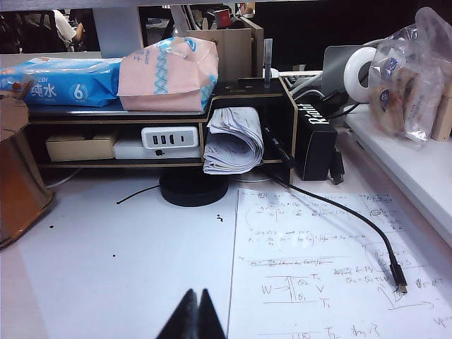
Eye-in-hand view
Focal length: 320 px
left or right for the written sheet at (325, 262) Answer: For alignment with the written sheet at (325, 262), the direction of travel is right.
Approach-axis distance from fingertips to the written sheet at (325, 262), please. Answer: The forward offset of the written sheet at (325, 262) from the gripper's fingertips along the tool axis is 176 mm.
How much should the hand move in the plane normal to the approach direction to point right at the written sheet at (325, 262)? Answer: The in-plane displacement from the gripper axis to the written sheet at (325, 262) amounts to 105 mm to the right and 178 mm down.
